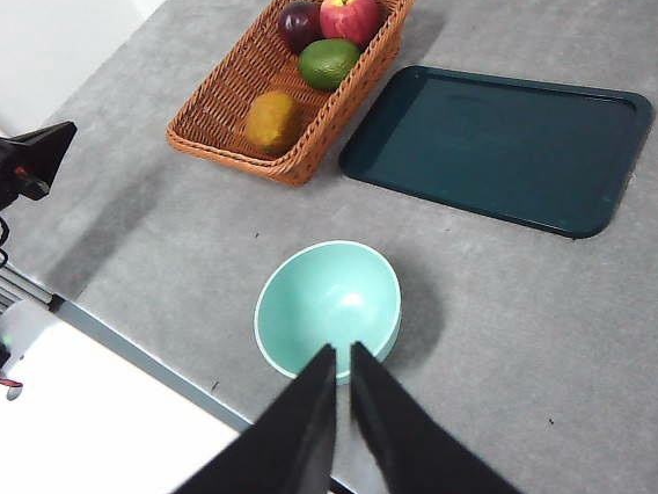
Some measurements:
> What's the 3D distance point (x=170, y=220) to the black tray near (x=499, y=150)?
I'd say 36.2 cm.
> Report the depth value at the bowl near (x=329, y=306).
Somewhere near 45.9 cm.
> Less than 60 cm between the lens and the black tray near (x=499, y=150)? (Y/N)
Y.
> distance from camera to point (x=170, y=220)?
Close to 59.6 cm.
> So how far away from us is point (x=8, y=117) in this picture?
Approximately 136.3 cm.
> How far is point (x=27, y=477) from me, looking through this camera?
Depth: 47.7 cm.
